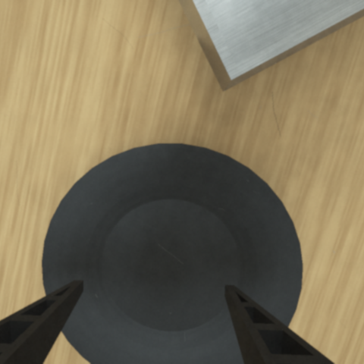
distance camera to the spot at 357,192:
16.9 cm
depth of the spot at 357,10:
13.4 cm
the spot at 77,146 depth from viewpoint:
16.2 cm
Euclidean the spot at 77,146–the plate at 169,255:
9.9 cm
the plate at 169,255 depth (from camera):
16.7 cm
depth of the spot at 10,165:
16.3 cm
